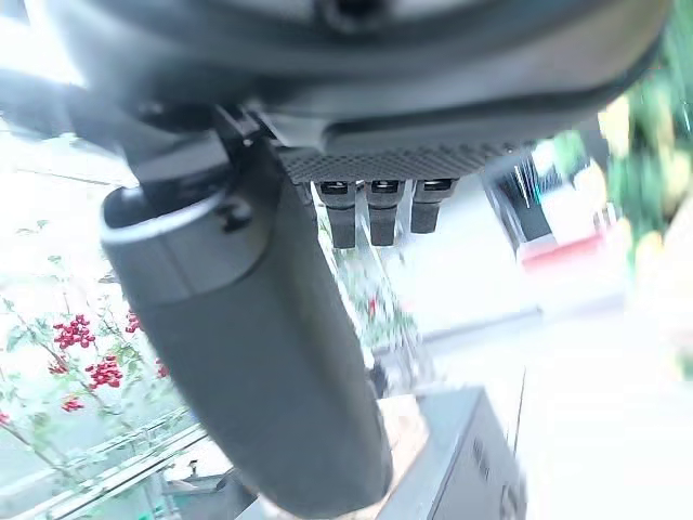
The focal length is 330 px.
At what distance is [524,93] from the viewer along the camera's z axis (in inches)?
2.01

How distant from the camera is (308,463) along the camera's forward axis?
71 mm

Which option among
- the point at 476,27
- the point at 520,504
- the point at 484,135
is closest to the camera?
the point at 476,27

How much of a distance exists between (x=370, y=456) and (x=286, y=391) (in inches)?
1.25

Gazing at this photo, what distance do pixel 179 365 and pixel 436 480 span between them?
935mm

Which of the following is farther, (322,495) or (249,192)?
(322,495)

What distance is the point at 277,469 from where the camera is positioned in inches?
2.80

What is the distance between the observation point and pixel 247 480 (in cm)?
7.5

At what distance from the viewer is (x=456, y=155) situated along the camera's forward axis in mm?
74

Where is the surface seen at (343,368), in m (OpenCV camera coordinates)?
(0.000, 0.021, 0.067)

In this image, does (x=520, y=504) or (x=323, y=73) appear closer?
(x=323, y=73)

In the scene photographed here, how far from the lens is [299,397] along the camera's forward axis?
0.207 ft

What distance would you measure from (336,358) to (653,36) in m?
0.069

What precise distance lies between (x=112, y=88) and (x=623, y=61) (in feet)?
0.236

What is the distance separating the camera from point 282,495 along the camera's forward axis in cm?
7.7

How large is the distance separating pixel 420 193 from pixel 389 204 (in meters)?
0.021

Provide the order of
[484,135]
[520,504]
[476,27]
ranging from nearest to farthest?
[476,27], [484,135], [520,504]

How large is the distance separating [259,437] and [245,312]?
31 mm

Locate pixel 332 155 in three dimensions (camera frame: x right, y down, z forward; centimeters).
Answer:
(-0.2, -2.5, 7.1)

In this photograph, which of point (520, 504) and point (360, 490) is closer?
point (360, 490)

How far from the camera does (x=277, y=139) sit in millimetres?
60

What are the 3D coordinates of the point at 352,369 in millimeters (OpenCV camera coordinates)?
(2, 22, 70)

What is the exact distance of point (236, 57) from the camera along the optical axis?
4.3 centimetres
